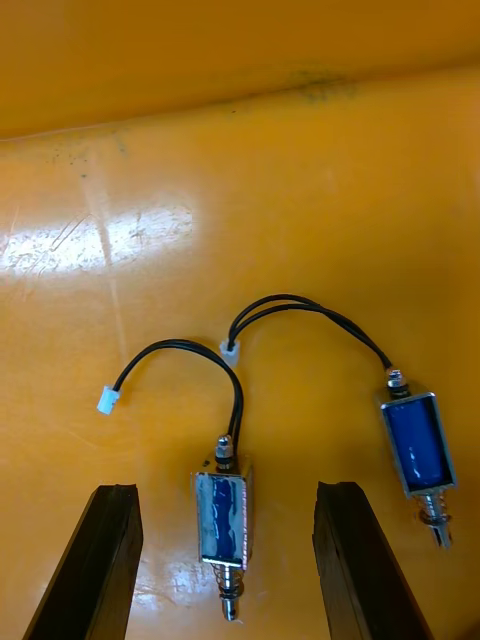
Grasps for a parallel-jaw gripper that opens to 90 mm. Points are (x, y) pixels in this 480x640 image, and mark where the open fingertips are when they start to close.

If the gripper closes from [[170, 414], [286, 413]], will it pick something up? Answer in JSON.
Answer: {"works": false, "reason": "slips"}

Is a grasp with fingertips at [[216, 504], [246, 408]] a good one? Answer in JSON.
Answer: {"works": false, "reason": "finger_hits_object"}

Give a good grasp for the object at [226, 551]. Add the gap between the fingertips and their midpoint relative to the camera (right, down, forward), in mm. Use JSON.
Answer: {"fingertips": [[168, 518], [282, 523]], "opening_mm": 38, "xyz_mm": [-2, 70, 130]}

